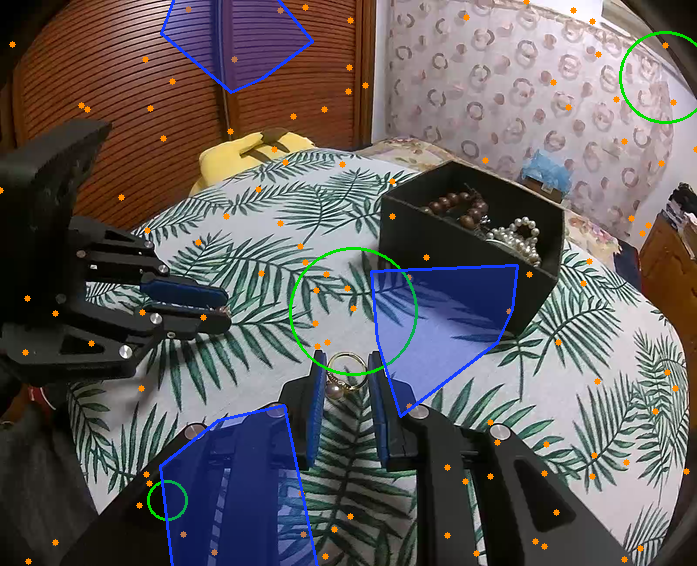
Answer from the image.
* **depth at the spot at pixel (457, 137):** 168.3 cm
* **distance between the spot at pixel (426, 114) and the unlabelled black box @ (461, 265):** 216.1 cm
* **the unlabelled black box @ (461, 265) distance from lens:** 16.1 cm
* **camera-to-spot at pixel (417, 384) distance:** 14.1 cm
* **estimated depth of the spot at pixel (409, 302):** 18.3 cm
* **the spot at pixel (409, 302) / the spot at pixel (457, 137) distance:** 208.7 cm
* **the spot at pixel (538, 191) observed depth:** 133.0 cm
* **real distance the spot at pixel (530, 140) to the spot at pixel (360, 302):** 203.2 cm
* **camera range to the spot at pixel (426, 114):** 170.8 cm
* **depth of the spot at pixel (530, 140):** 132.3 cm
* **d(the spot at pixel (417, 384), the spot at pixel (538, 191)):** 184.6 cm
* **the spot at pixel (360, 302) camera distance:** 18.4 cm
